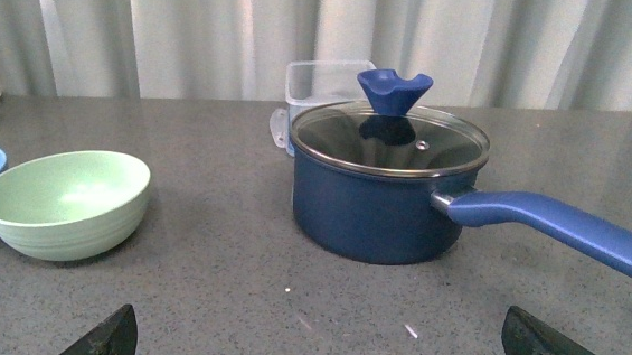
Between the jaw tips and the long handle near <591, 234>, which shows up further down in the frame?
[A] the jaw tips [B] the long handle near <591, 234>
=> [A]
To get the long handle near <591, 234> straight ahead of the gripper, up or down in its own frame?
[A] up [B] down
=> [B]
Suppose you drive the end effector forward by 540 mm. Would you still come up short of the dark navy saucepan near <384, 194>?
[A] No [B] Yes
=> [A]
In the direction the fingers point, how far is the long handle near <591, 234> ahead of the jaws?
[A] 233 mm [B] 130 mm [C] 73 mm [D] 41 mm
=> [B]
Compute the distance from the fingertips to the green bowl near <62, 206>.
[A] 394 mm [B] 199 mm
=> [A]
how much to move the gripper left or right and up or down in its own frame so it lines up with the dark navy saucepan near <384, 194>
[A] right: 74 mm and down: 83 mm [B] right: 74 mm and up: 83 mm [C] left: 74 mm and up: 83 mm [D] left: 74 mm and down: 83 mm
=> [A]
